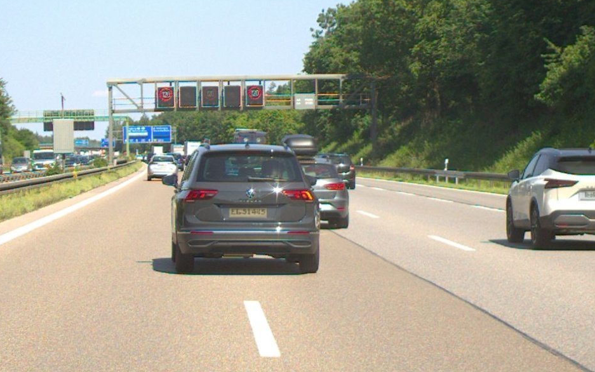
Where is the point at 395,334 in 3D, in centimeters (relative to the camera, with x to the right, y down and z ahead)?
(82, 122, 1812)

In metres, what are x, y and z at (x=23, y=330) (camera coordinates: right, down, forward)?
(-2.30, 1.21, 18.23)

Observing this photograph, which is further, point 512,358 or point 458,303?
point 458,303

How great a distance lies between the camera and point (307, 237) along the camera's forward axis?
25086mm

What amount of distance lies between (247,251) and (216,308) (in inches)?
170

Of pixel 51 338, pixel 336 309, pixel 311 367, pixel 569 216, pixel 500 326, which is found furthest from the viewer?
pixel 569 216

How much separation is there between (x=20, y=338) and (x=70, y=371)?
2.51m

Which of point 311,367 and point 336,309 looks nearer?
point 311,367

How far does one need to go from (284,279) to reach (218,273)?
40.9 inches

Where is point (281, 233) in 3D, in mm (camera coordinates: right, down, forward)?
(-184, 549, 25017)

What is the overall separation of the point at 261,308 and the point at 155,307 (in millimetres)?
1016

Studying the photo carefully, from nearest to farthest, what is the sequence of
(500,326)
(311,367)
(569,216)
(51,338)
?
(311,367), (51,338), (500,326), (569,216)

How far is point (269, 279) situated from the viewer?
84.0 feet

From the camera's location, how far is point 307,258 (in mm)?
25782

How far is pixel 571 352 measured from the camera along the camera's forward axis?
16.7m

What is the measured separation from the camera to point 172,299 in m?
21.9

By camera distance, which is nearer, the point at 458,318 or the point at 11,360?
the point at 11,360

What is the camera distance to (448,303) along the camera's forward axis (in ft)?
70.9

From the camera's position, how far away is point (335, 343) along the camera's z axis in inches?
683

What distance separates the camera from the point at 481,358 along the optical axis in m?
16.1

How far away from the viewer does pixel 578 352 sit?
16.7m

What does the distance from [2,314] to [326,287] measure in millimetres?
5196

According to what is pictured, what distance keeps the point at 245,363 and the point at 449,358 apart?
155 cm
